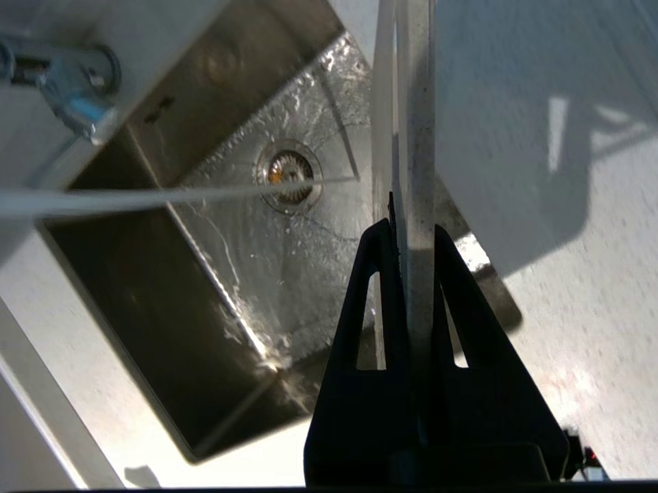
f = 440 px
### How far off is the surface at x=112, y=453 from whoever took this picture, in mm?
~689mm

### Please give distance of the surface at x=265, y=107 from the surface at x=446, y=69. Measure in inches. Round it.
~14in

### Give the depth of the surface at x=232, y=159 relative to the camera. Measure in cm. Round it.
~74cm

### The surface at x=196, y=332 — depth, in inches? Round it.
~32in

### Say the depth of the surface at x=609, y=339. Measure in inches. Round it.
~14in

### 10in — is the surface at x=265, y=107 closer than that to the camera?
Nope

